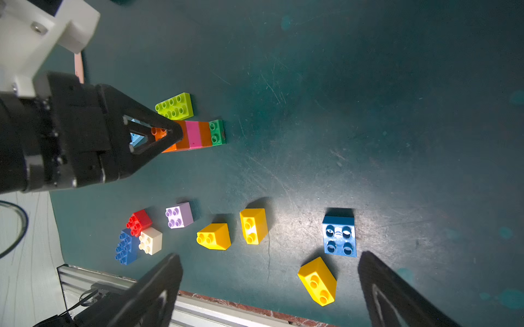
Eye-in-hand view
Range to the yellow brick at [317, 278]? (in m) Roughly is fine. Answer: That's 0.19 m.
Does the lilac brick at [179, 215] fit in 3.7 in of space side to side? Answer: Yep.
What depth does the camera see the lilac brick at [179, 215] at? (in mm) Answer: Around 285 mm.
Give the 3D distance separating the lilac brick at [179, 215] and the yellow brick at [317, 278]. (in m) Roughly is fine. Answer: Straight line: 0.21 m.
